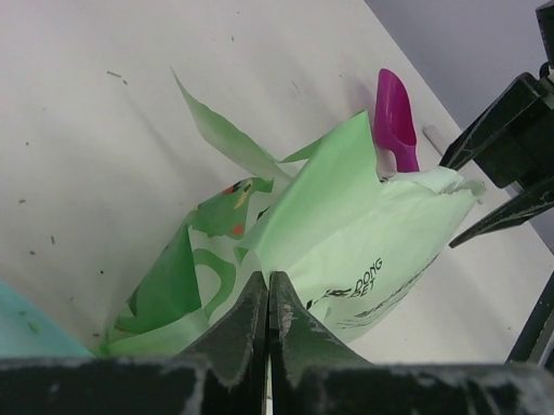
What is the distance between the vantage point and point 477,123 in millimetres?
338

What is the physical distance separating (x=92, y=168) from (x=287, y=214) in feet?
0.978

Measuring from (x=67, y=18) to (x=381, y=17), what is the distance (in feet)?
1.899

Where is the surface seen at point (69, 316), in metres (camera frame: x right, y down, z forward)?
(-0.169, 0.088, 0.337)

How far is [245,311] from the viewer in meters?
0.102

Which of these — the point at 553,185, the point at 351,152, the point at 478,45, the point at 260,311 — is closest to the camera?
the point at 260,311

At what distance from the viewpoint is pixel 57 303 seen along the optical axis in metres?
0.337

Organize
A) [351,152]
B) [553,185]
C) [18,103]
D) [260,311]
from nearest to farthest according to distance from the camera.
[260,311] < [351,152] < [553,185] < [18,103]

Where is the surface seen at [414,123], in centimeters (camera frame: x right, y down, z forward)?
(21.9, -13.3, 67.5)

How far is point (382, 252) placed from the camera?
210mm

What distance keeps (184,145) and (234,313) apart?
0.376 m

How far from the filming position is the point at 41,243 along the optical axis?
0.349 m

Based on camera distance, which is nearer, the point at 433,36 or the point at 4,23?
the point at 4,23

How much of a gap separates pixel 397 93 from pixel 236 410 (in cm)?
60.8

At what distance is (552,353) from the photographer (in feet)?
1.983

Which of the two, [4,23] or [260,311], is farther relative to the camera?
[4,23]

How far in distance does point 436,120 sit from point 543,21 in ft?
1.179

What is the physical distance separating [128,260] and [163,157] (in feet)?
0.386

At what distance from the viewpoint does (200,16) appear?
0.542 m

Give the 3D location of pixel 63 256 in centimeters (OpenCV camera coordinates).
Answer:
(-18.1, 4.2, 35.3)

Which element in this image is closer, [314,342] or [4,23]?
[314,342]

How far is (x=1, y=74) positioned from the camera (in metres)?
0.390

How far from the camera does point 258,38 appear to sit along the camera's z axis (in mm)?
578
